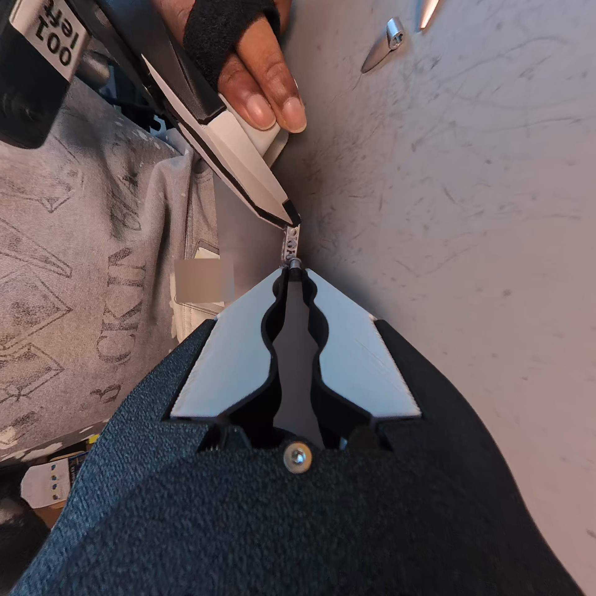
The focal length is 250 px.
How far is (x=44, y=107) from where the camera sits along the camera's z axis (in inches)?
5.62

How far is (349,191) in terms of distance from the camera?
0.145 m

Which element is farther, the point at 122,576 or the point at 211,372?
the point at 211,372

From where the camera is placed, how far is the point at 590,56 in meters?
0.076

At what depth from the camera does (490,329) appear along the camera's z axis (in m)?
0.098

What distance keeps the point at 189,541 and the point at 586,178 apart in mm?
137

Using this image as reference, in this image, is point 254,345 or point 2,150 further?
point 2,150

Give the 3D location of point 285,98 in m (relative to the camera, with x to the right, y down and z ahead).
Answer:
(-0.006, -0.100, 0.125)

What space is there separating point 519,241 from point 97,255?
0.288 m

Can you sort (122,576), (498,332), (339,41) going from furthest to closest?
(339,41) → (498,332) → (122,576)

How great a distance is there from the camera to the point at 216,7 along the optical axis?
10.4 cm

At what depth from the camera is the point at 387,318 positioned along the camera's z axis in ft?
0.431

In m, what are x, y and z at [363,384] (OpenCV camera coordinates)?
(0.019, 0.025, 0.072)

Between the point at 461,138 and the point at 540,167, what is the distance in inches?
1.22

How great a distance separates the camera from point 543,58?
83 millimetres

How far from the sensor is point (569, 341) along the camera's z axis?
8.2cm

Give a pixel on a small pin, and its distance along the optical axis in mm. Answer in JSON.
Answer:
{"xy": [294, 263], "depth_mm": 147}

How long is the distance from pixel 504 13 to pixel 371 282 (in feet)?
0.362
